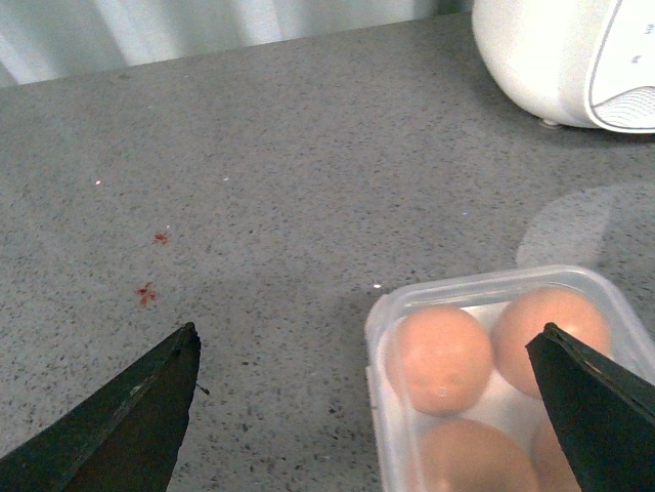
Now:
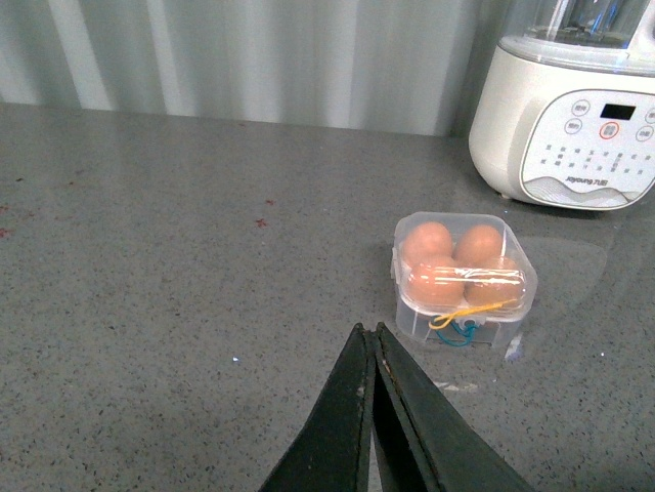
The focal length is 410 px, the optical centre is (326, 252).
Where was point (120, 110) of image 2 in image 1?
out of view
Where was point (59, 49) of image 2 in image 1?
out of view
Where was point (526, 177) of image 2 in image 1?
[598, 98]
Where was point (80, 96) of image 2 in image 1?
out of view
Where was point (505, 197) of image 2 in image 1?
[549, 123]
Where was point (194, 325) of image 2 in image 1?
out of view
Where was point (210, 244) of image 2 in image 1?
[57, 374]
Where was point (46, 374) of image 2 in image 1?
out of view
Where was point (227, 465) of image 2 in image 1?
out of view
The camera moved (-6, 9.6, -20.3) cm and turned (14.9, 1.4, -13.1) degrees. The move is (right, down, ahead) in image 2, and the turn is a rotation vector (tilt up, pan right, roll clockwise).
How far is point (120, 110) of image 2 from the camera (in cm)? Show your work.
Match in image 1: out of view, so can't triangulate
Depth by eye ≈ 73.8 cm
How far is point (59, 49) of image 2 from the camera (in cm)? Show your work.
Match in image 1: out of view, so can't triangulate
Depth by eye ≈ 68.6 cm
